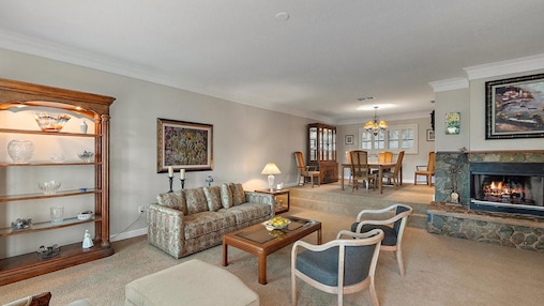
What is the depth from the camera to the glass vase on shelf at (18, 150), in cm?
285.2
